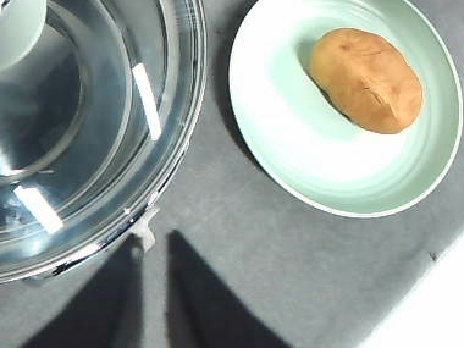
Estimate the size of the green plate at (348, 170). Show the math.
Actual size ≈ 20.6 cm
Opposite edges: (255, 4), (437, 185)
Size in the image = sqrt((437 - 255)^2 + (185 - 4)^2) = 257 px
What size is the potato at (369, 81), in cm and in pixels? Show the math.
Actual size ≈ 9.4 cm
Opposite edges: (324, 36), (410, 122)
Size in the image = sqrt((410 - 324)^2 + (122 - 36)^2) = 122 px
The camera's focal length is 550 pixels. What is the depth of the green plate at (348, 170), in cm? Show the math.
Distance from the camera = focal length * actual size / size in the image = 550 * 20.6 / 257 = 44.1 cm
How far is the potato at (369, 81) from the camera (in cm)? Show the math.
Distance from the camera = focal length * actual size / size in the image = 550 * 9.4 / 122 = 42.4 cm
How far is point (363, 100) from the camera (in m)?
0.43
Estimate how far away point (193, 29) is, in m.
0.31
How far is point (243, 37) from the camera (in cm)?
44.9
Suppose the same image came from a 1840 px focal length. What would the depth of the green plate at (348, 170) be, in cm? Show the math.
Distance from the camera = focal length * actual size / size in the image = 1840 * 20.6 / 257 = 147.5 cm
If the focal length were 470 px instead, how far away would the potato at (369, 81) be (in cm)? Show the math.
Distance from the camera = focal length * actual size / size in the image = 470 * 9.4 / 122 = 36.2 cm
